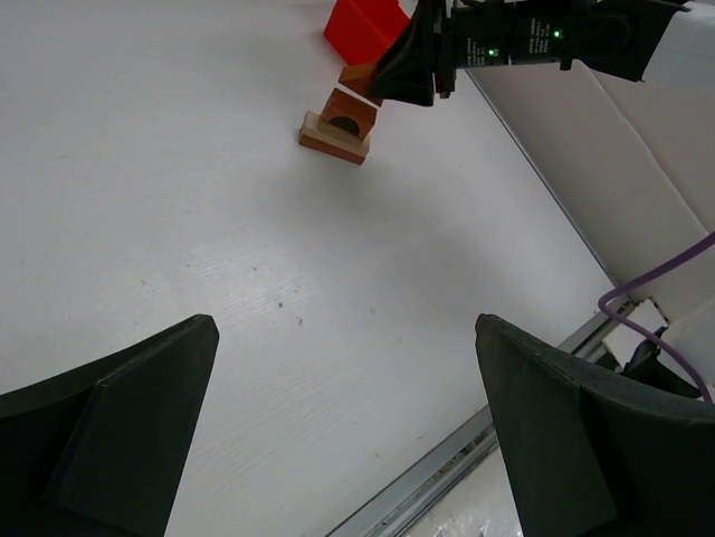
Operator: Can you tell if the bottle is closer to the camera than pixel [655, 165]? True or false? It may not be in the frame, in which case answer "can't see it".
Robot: can't see it
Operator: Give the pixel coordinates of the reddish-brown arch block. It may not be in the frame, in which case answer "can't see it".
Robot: [348, 113]
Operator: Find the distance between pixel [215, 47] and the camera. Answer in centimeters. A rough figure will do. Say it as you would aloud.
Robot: fifty-six centimetres
